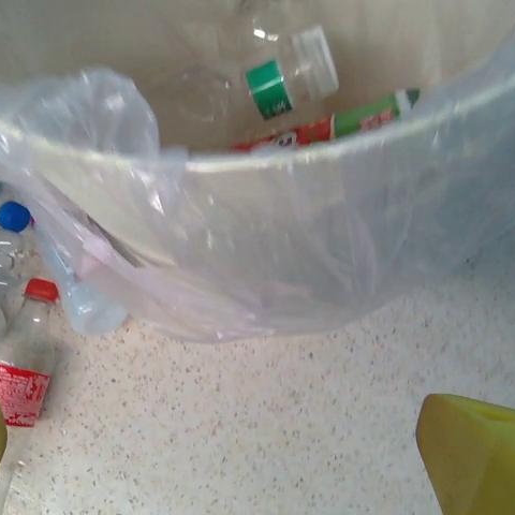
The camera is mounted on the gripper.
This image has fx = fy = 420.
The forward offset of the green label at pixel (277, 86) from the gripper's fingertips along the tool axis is 20.6 cm.
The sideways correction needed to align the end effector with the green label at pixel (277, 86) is 4.2 cm right.
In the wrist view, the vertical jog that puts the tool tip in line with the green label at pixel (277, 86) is 5.5 cm up.
